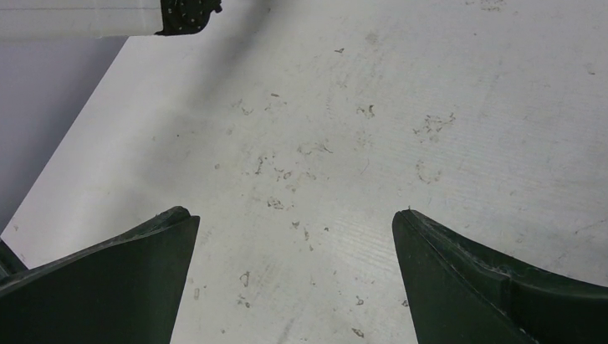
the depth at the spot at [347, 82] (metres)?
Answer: Roughly 0.397 metres.
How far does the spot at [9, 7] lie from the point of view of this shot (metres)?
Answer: Roughly 0.292 metres.
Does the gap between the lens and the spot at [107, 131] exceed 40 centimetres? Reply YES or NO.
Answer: YES.
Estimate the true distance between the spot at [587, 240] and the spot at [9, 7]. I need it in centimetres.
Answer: Roughly 47.6 centimetres.
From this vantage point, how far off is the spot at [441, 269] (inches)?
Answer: Roughly 4.0 inches.
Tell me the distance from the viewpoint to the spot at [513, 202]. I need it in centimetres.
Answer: Roughly 28.0 centimetres.
